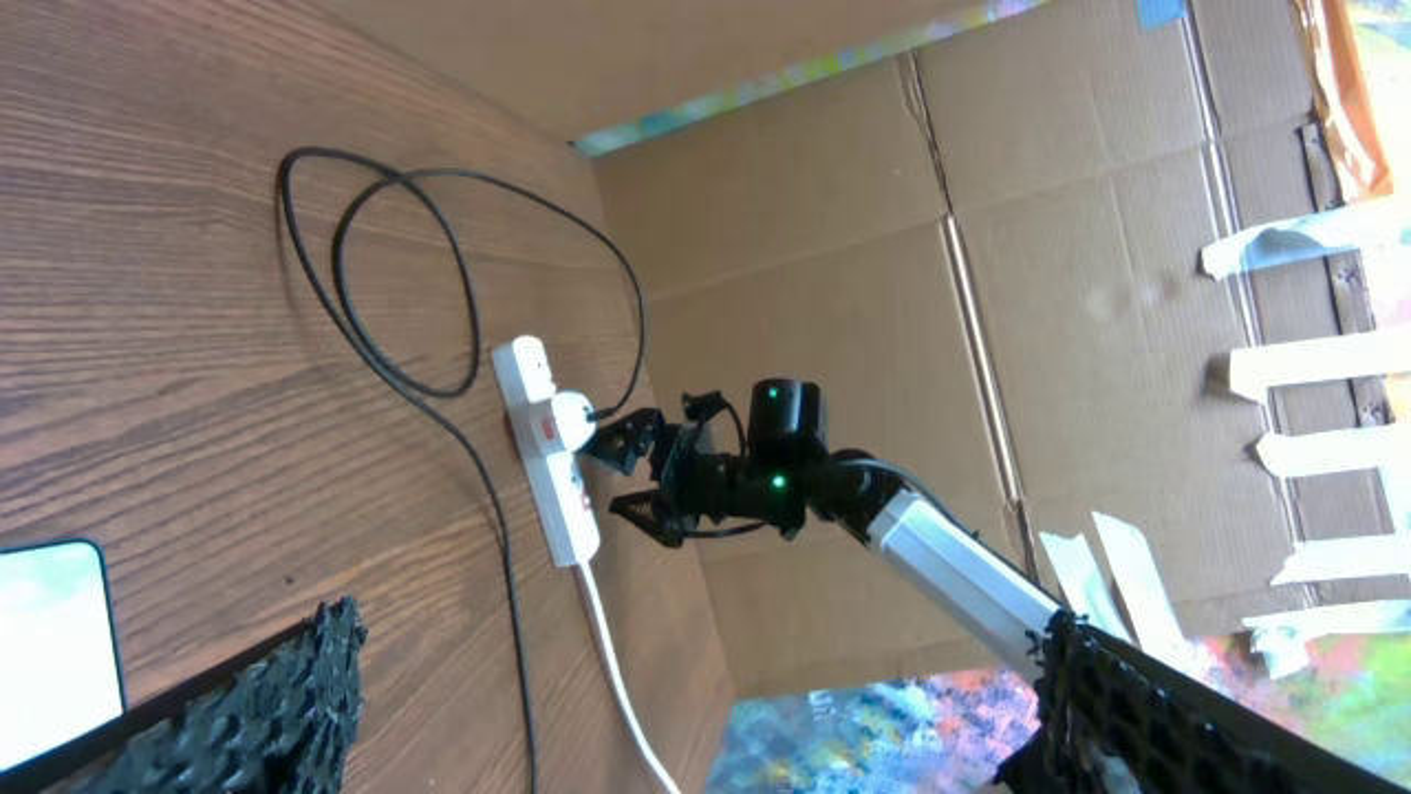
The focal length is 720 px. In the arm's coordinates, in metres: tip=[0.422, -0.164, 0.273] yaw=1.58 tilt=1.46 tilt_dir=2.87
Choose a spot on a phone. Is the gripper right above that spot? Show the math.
Phone: pixel (60, 669)
Spot straight below the gripper: left of the picture
Error right in the picture ≈ 0.069 m
Error up in the picture ≈ 0.072 m
Picture right, in the arm's axes = (cos(yaw), sin(yaw)) = (cos(1.58), sin(1.58)) = (-0.009, 1.000)
Picture up, in the arm's axes = (-sin(yaw), cos(yaw)) = (-1.000, -0.009)
Move = error right × picture right + error up × picture up = 0.069 × (-0.009, 1.000) + 0.072 × (-1.000, -0.009) = (-0.073, 0.068) m
Goal = tip + move = (0.422, -0.164) + (-0.073, 0.068) = (0.349, -0.096) m
Length of the move = √((-0.073)² + 0.068²) = 0.100 m
Lined up (within 0.02 m)? 0.100 ≥ 0.02, so no
